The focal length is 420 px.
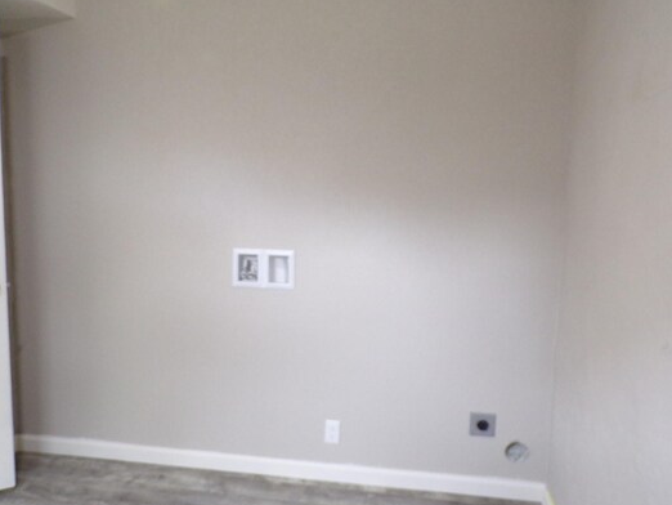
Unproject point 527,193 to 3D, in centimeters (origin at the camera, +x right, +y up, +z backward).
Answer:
(83, 25, -179)

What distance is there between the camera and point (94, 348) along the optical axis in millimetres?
2182

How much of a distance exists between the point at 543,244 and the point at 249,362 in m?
1.47

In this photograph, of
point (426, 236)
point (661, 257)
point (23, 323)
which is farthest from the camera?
point (23, 323)

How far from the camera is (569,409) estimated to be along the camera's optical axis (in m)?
1.66

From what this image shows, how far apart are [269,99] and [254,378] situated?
1.32 metres

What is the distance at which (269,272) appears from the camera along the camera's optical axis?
6.58ft

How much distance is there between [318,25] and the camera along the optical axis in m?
1.81

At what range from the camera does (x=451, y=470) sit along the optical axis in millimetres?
2001

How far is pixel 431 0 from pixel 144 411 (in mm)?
2370

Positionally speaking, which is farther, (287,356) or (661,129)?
(287,356)

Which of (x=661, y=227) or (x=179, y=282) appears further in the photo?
(x=179, y=282)

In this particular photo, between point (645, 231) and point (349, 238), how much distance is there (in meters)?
1.13

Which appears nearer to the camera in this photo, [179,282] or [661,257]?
[661,257]

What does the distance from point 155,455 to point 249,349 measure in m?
0.77

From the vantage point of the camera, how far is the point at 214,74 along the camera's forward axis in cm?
191

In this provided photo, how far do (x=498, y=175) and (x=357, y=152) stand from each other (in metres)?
0.62

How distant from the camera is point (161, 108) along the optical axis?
197cm

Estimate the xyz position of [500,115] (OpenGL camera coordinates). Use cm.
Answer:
(70, 59, -176)

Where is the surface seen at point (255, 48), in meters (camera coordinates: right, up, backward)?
(-0.36, 0.92, -1.87)

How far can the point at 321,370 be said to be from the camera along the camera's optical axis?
2.03 metres

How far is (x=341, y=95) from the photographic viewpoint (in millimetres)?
1838

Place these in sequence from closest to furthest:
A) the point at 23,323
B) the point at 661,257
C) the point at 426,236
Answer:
1. the point at 661,257
2. the point at 426,236
3. the point at 23,323
